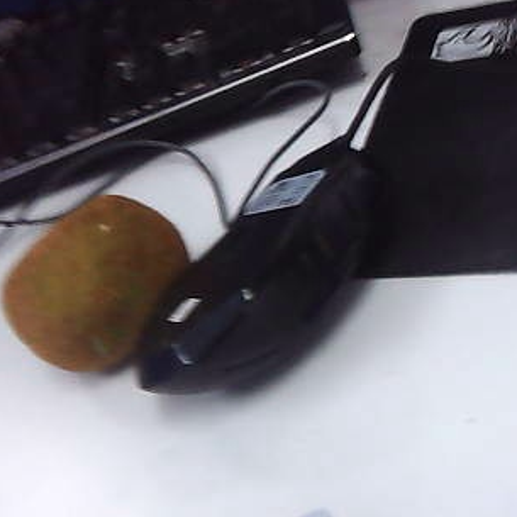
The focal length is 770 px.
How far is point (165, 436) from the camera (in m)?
0.279
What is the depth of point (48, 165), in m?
0.415
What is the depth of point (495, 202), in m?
0.314
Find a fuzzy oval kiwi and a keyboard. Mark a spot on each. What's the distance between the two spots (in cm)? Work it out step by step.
Fuzzy oval kiwi: at (92, 280), depth ≈ 28.6 cm
Keyboard: at (58, 65), depth ≈ 45.1 cm
Offset in the image plane ≈ 14.1 cm
Depth offset = 45.1 - 28.6 = 16.5 cm
Distance = sqrt(offset in the image plane^2 + depth offset^2) = sqrt(14.1^2 + 16.5^2) = 21.7 cm
